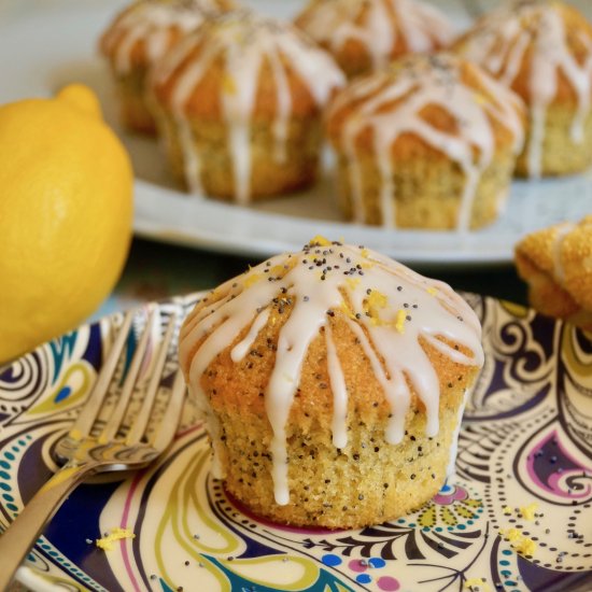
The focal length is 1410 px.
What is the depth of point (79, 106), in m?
0.403
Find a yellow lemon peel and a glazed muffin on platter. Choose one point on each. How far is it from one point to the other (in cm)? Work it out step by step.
Yellow lemon peel: pixel (113, 538), depth ~ 30.9 cm
Glazed muffin on platter: pixel (332, 383), depth ~ 30.5 cm
Offset in the image plane ~ 5.9 cm
Depth offset = 30.9 - 30.5 = 0.4 cm
Total distance = sqrt(offset in the image plane**2 + depth offset**2) = sqrt(5.9**2 + 0.4**2) = 5.9 cm
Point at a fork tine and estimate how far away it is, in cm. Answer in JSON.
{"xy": [128, 383], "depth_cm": 36.3}
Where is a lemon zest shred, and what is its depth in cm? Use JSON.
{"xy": [519, 541], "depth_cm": 31.1}
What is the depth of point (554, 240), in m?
0.375
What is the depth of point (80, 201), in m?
0.375
